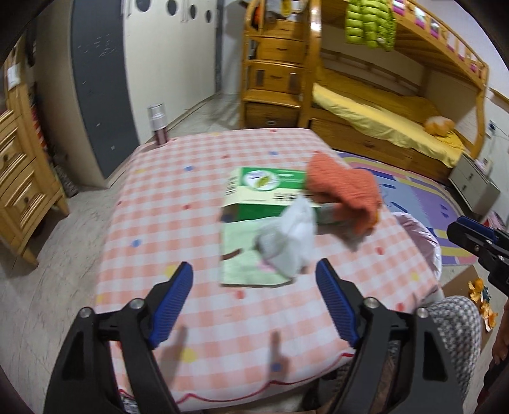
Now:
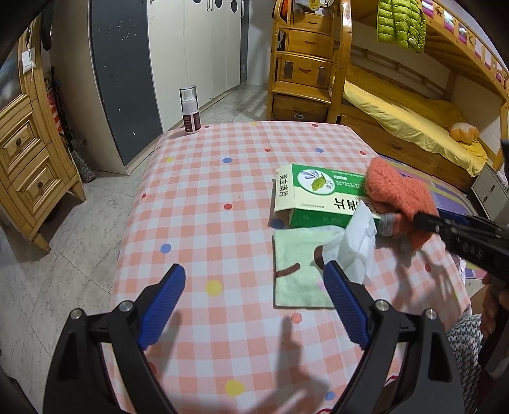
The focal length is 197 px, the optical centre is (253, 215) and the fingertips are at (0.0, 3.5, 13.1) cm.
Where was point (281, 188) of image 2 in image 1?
[229, 188]
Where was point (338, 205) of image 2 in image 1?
[280, 198]
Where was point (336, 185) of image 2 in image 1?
[280, 182]
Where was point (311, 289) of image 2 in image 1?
[252, 270]
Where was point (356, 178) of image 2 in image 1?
[302, 175]
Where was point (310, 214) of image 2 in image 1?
[253, 207]
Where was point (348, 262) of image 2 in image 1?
[281, 244]
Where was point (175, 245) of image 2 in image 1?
[143, 240]
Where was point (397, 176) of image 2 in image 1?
[339, 168]
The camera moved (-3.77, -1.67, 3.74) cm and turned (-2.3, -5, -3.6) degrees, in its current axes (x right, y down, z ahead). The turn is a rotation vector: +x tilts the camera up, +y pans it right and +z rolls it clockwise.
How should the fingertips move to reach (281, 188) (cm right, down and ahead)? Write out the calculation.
In image 1: (229, 188)
Lens distortion: small
Without the rotation = (229, 188) rotated by (2.3, 5, 3.6) degrees = (248, 179)
Parallax in x = 248 - 281 = -33 px
Pixels from centre = 248 - 253 = -5 px
Depth = (focal length * move right - pixels from centre * move ahead) / parallax = (197 * (-3.77) - (-5) * 3.74) / (-33) = (-742.69 - (-18.7)) / (-33) = -723.99 / (-33) = 21.9 cm
Right of the camera = (x - centre x) * depth / focal length = (281 - 253) * 21.9 / 197 = 3.1 cm
Down from the camera = (y - centre y) * depth / focal length = (188 - 215) * 21.9 / 197 = -3.0 cm
Offset = (right, down, depth) - fingertips = (3.1, -3.0, 21.9) - (0.0, 3.5, 13.1) = (3.1, -6.5, 8.8) cm
Between the fingers? no
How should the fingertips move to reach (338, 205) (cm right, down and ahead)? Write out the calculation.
In image 1: (280, 198)
Lens distortion: too large to triangulate
Depth: about 19.6 cm
Right of the camera: about 9.1 cm
Down from the camera: about -1.1 cm
Offset = (right, down, depth) - fingertips = (9.1, -1.1, 19.6) - (0.0, 3.5, 13.1) = (9.1, -4.6, 6.5) cm
Between the fingers? no
